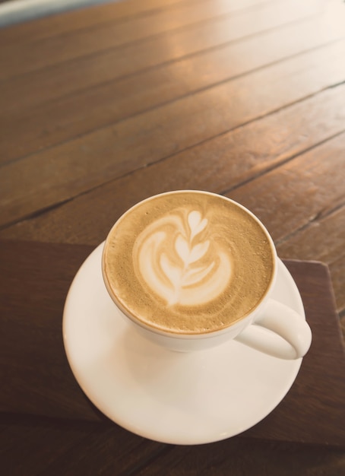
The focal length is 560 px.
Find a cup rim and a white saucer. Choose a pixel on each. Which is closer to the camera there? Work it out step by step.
Cup rim: pixel (191, 334), depth ~ 29.3 cm
White saucer: pixel (170, 374), depth ~ 33.4 cm
Depths: 29.3 < 33.4
Closer: cup rim
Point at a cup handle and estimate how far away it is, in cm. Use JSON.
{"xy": [280, 334], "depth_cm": 30.3}
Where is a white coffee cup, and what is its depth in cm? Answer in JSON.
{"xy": [248, 331], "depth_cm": 31.7}
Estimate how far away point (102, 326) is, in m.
0.349
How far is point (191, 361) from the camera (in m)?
0.337
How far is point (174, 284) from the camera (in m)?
0.315
